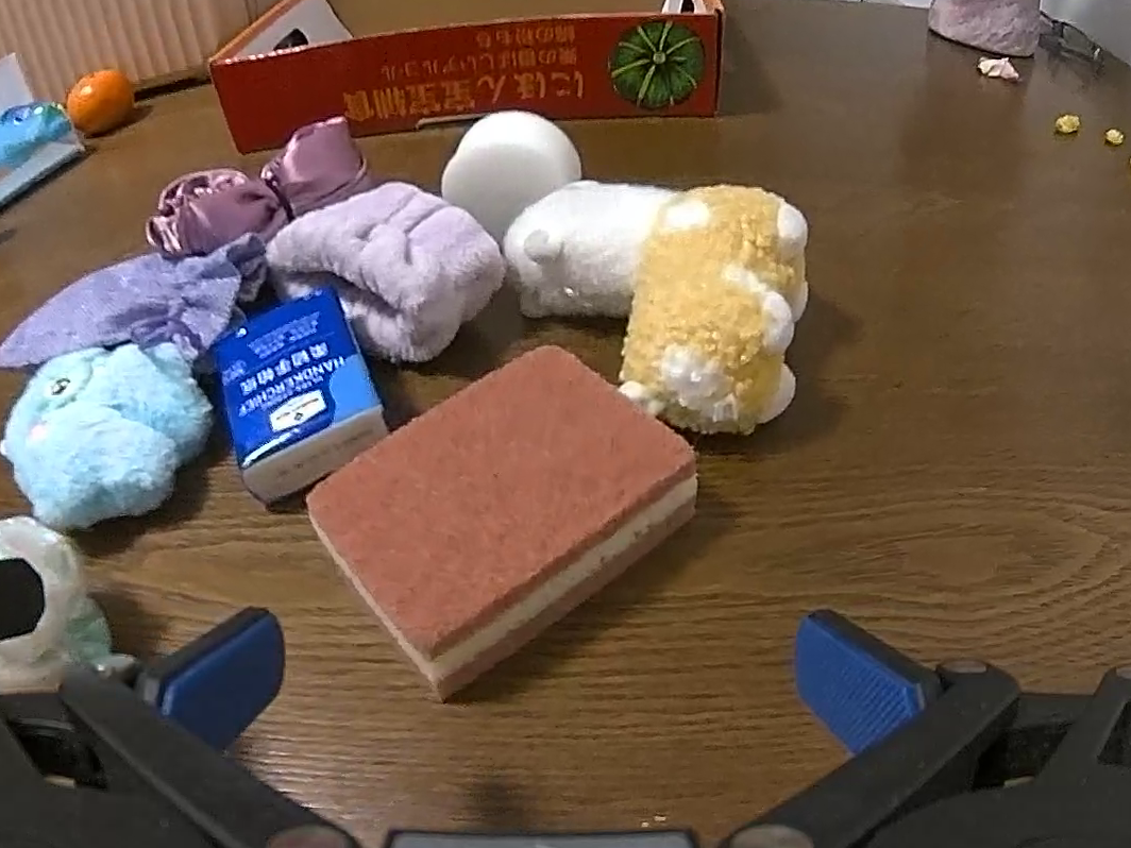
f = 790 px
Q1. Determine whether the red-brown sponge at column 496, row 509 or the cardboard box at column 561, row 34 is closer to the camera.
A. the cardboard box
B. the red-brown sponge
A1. B.

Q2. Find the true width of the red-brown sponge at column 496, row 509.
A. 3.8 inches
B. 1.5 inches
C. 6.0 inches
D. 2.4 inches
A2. A.

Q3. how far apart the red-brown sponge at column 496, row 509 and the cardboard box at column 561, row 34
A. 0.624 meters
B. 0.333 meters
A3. B.

